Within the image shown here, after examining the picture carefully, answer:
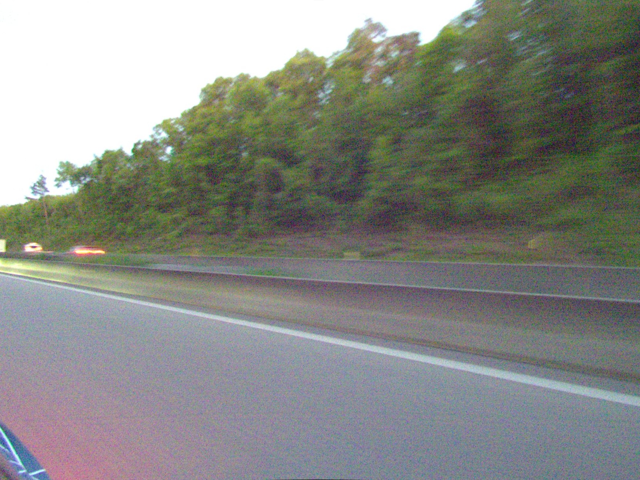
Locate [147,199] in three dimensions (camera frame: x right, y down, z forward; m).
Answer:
(-34.59, -7.93, 79.95)

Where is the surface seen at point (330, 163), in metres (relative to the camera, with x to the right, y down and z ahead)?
(1.31, -9.48, 51.01)

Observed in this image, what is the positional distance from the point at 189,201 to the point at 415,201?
2050 inches

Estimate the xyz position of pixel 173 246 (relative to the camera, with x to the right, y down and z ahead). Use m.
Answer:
(-22.59, 0.96, 61.55)

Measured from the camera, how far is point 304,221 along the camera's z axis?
4531 cm

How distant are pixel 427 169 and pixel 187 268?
26700 mm

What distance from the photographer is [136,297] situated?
11.7 meters

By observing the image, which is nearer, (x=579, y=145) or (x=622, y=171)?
(x=622, y=171)

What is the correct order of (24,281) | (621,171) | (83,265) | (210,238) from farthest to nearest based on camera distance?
(210,238), (621,171), (24,281), (83,265)

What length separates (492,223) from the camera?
32242mm

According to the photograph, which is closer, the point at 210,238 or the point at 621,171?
the point at 621,171

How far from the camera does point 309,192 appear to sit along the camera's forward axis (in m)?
47.2

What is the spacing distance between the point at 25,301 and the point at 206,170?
5465 cm

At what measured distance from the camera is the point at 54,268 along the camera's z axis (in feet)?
59.5

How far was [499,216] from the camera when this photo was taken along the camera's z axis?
101 ft

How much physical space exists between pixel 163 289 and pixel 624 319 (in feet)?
33.7

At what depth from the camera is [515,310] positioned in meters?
5.17

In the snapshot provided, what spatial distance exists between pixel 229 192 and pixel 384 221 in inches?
991

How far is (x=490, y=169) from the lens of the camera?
1511 inches

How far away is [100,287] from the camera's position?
1403 cm

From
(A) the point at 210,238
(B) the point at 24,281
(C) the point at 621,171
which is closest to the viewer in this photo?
(B) the point at 24,281

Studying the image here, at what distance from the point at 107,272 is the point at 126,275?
1581 millimetres
